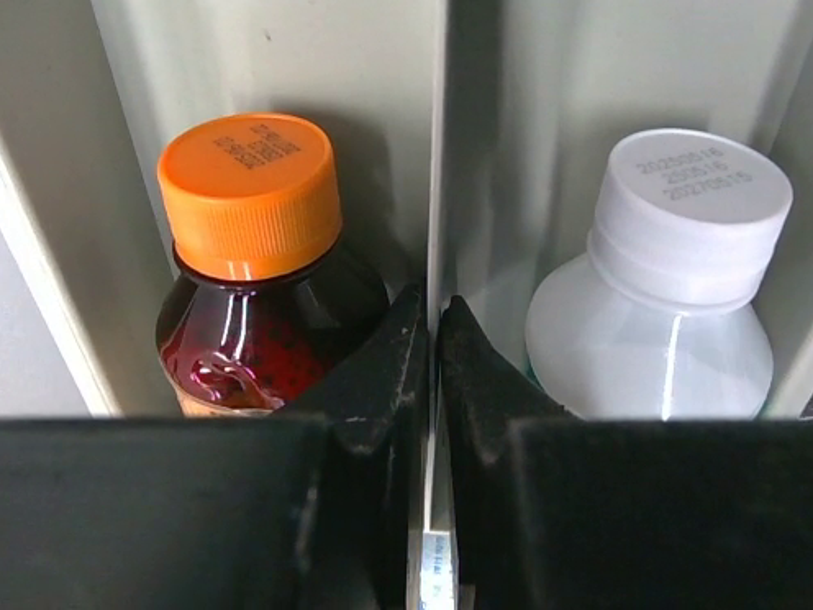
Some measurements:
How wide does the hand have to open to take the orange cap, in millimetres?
Around 31 mm.

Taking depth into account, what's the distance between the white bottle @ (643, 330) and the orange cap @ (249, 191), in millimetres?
Around 78 mm.

